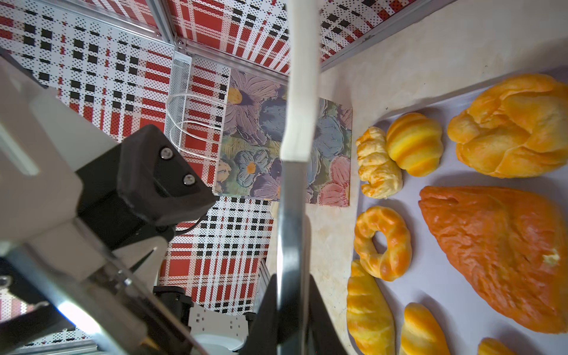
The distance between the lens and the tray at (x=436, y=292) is twenty-five centimetres.
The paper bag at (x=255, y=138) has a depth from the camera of thirty-five centimetres.
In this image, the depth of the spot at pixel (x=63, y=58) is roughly fifty-seven centimetres.
